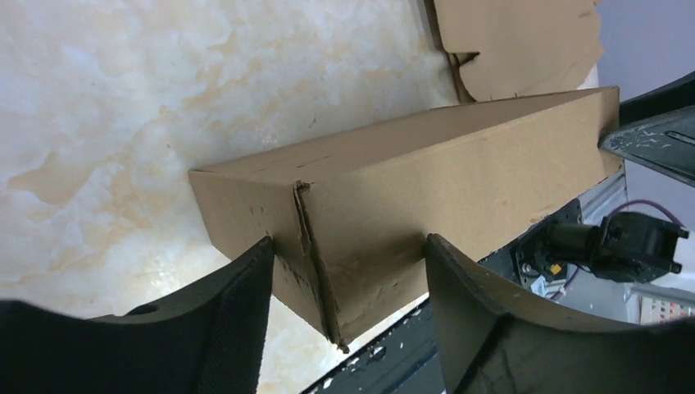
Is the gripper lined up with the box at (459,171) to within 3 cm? no
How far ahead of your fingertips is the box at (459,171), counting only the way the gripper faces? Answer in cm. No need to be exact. 3 cm
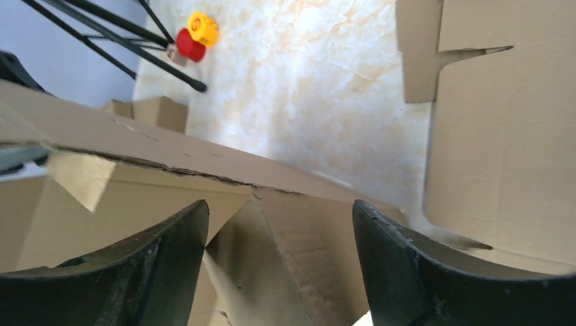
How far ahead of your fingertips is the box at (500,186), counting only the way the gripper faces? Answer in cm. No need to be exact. 7 cm
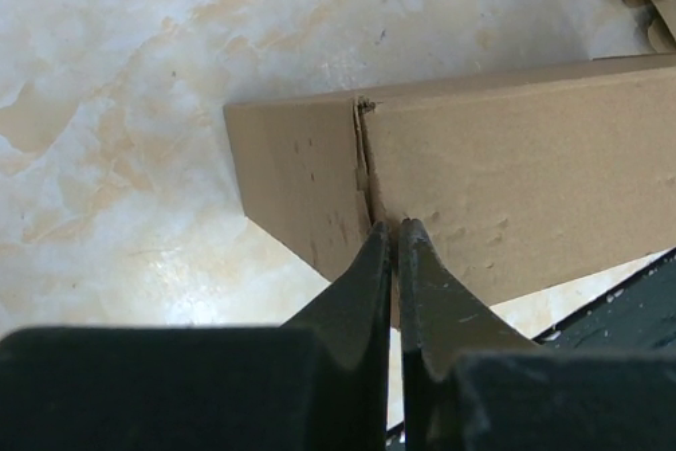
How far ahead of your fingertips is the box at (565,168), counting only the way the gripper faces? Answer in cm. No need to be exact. 3 cm
